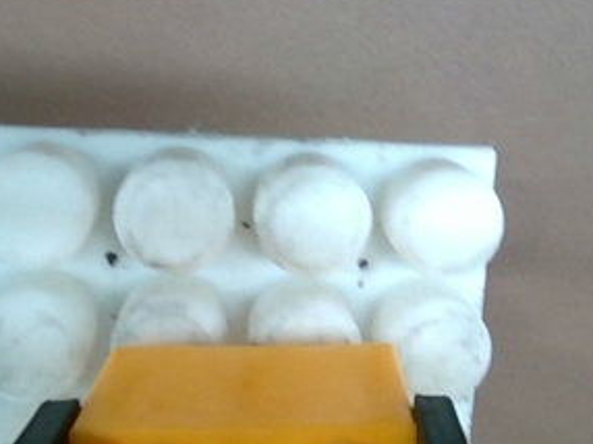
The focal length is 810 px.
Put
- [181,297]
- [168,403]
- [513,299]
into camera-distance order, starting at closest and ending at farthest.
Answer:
[168,403] → [181,297] → [513,299]

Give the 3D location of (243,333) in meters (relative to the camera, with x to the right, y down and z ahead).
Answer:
(-0.013, 0.026, 0.199)

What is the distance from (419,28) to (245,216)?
0.209ft

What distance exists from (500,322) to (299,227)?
6.7cm

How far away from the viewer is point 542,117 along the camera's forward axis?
0.206 meters

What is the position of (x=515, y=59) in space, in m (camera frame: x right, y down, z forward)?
(0.056, -0.042, 0.201)

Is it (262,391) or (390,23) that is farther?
(390,23)

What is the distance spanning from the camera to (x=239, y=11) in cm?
19.2

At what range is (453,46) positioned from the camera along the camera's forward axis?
7.84 inches

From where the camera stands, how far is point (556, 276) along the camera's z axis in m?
0.218

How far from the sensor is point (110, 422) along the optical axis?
0.146 meters

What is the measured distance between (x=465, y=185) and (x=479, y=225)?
1.0 cm

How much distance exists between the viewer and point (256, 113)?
0.199m

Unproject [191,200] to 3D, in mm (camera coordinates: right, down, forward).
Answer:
(-24, -5, 188)

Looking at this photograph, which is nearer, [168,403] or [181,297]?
[168,403]

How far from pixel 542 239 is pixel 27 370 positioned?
0.436 feet

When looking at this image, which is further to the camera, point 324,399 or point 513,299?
point 513,299

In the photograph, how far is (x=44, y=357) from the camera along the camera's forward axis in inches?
7.49

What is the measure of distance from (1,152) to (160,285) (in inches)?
1.93

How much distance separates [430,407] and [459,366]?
0.154 ft

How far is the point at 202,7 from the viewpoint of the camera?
191 mm

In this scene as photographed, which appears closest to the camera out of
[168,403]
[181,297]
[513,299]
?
[168,403]

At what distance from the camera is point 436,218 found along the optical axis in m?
0.193
